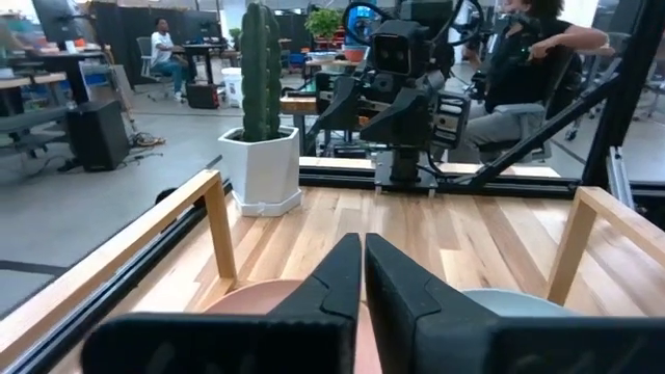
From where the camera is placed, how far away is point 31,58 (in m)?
2.953

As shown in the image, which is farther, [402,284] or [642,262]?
[642,262]

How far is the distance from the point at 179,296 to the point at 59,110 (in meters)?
3.297

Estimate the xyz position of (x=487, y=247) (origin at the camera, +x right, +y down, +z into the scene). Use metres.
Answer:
(0.236, 0.089, 0.517)

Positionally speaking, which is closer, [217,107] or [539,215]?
[539,215]

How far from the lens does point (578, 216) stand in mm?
325

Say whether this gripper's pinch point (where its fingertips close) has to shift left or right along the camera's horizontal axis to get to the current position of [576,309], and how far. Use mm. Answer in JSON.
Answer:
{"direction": "right", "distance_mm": 280}

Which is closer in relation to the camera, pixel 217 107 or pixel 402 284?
pixel 402 284

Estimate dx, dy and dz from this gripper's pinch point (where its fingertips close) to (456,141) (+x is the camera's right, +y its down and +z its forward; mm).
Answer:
(119, -70, 247)

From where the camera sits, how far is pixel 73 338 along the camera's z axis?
0.357 metres

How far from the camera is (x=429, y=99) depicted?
1.125 ft

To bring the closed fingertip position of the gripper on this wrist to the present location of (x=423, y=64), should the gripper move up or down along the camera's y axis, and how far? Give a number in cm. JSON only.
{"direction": "up", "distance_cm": 15.7}

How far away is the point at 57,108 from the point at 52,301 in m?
3.681

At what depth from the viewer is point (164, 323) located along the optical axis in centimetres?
3.4

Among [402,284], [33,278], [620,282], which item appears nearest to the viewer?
[402,284]

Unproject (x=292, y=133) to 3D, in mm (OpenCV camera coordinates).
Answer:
(-76, -101, 603)

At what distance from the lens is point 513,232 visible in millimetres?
556

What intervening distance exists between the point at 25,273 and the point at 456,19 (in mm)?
2176

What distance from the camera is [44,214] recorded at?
218.7 centimetres

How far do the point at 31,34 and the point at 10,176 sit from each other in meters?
1.424

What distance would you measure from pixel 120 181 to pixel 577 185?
297.9cm

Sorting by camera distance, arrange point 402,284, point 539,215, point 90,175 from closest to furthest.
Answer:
point 402,284 < point 539,215 < point 90,175

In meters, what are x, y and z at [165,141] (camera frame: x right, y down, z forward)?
(-1.805, -0.512, 3.570)

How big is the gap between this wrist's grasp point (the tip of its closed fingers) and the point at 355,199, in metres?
0.560

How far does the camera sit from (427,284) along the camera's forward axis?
0.069m

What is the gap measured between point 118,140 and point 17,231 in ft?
4.171

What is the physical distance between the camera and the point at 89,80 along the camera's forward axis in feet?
11.652
